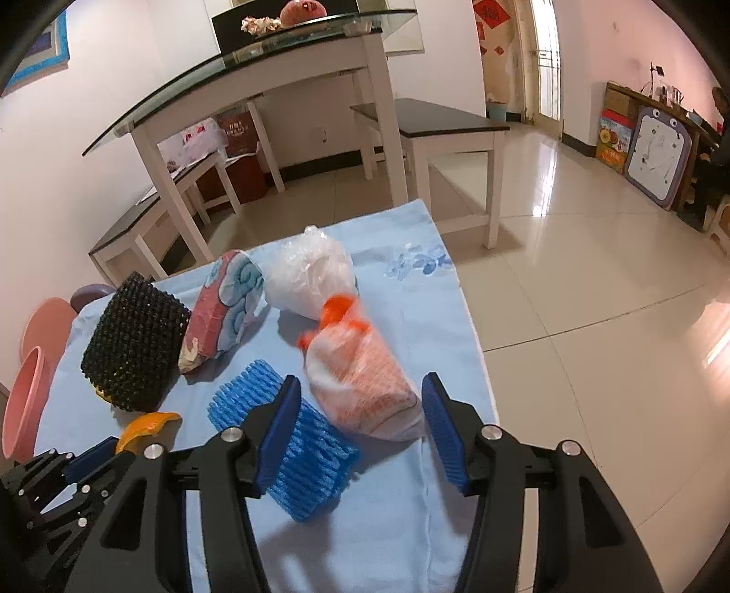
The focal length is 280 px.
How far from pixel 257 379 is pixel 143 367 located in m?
0.100

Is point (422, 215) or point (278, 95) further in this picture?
point (278, 95)

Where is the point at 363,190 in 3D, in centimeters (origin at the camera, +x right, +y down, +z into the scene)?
(0.2, -63.1, 140.1)

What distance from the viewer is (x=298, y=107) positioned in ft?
4.416

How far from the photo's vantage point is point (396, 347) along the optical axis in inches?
6.35

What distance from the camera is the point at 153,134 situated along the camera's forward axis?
1.465 ft

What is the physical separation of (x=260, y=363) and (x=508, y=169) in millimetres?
1767

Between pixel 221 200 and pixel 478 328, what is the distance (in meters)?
1.654

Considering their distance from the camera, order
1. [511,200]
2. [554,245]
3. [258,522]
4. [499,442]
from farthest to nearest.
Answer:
1. [511,200]
2. [554,245]
3. [258,522]
4. [499,442]

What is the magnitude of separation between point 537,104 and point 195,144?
3224 mm

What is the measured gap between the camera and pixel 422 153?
619 millimetres

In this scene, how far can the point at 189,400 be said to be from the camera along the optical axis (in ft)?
0.547

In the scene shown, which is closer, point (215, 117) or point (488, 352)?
point (488, 352)

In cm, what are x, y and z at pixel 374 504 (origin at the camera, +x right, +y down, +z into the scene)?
(0.5, 9.1, 10.9)

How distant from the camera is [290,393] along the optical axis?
105mm

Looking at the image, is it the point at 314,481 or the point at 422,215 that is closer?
the point at 314,481

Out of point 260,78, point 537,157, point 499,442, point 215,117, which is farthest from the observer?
point 537,157

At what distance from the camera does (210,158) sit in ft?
3.842

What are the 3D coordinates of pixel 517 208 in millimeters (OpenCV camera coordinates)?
(700, -461, 1080)

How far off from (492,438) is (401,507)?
0.066 metres

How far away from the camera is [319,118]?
1.416 meters

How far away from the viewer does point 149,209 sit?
0.770 meters

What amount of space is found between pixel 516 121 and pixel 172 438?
11.681 feet
